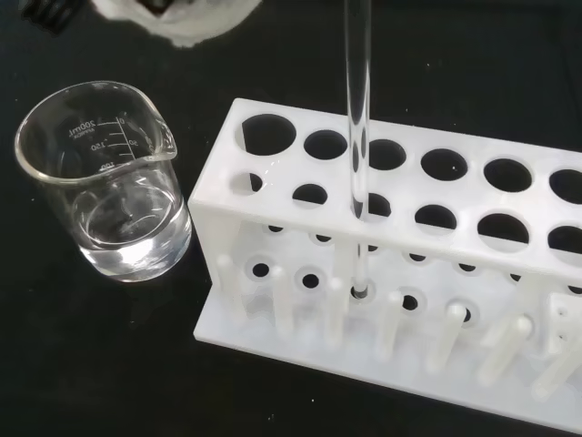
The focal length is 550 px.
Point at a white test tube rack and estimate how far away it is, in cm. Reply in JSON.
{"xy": [400, 273], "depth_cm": 31.9}
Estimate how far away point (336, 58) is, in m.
0.43
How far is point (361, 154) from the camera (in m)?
0.22
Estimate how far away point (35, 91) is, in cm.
42.5
